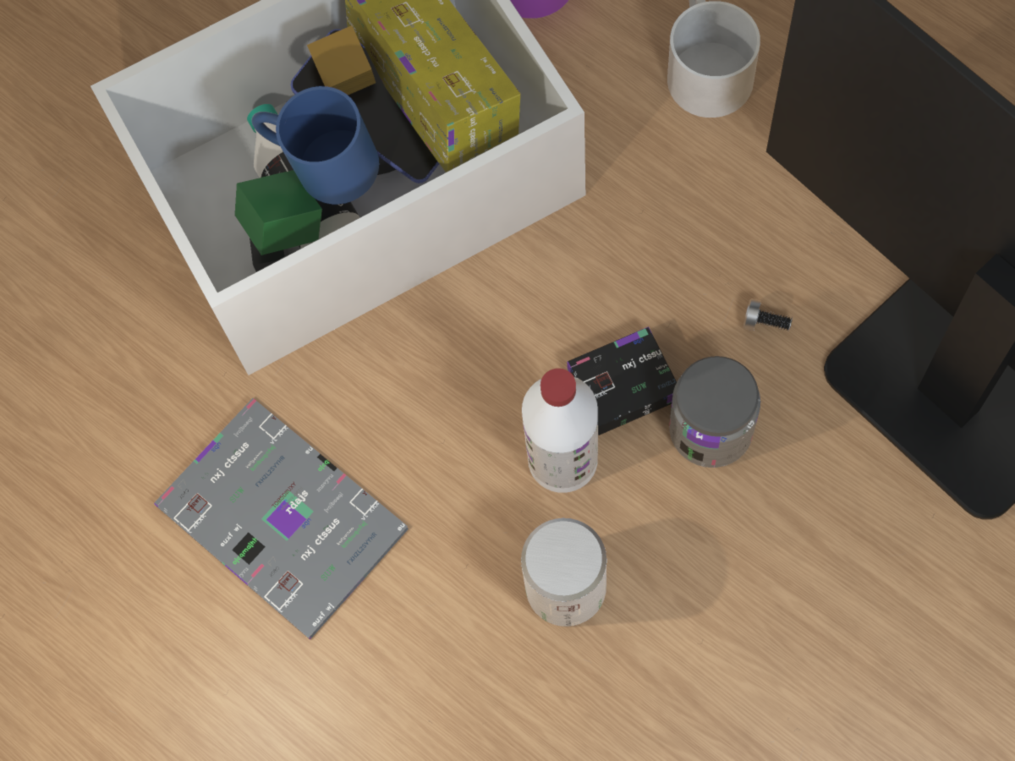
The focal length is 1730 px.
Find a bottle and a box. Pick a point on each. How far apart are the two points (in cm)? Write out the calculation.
Bottle: pixel (561, 431), depth ≈ 148.4 cm
Box: pixel (438, 75), depth ≈ 157.9 cm
Offset in the image plane ≈ 34.0 cm
Depth offset = 157.9 − 148.4 = 9.5 cm
Distance = √(offset in the image plane² + depth offset²) = √(34.0² + 9.5²) = 35.3 cm
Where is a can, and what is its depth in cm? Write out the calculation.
Position in the image: (564, 572)
Edge pixels: (523, 572), (606, 572)
Apparent span = 606 − 523 = 83 px
Actual span ≈ 7.1 cm
Distance = focal length × actual span / apparent span = 1730 × 7.1 / 83 = 148.0 cm
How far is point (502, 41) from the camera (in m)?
1.68
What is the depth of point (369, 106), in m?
1.66
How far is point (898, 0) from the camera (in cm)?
179.5
